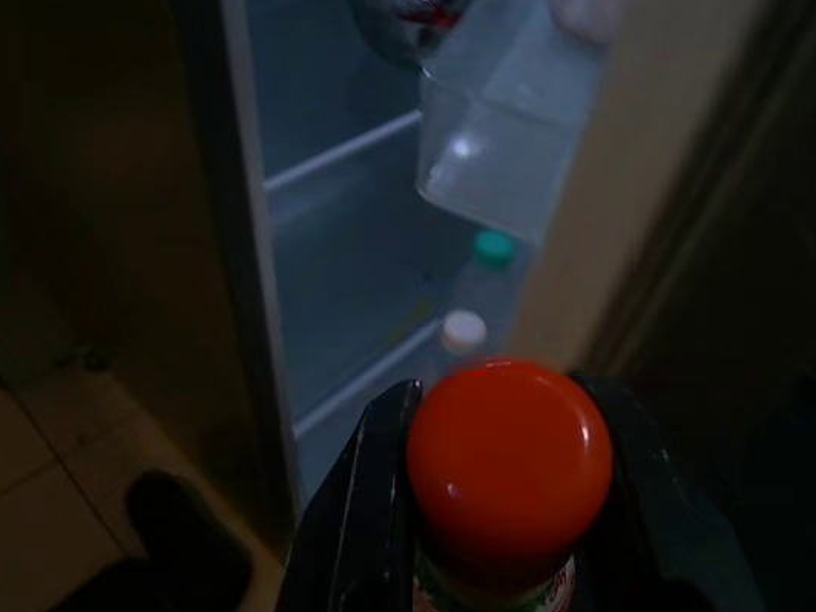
Set the gripper width for the red cap at (x=510, y=462): how wide is it?
[A] 2.5 cm [B] 5.4 cm
A
What's the distance from my viewpoint to the red cap at (x=510, y=462)?
[A] 7.4 cm [B] 15.0 cm
A
